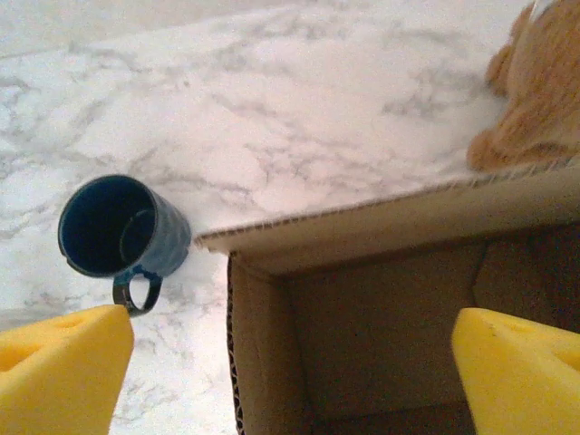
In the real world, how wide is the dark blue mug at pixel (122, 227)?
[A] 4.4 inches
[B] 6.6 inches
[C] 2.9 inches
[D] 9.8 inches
[A]
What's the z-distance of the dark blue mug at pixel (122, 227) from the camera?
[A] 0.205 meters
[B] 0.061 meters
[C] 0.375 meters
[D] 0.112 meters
[C]
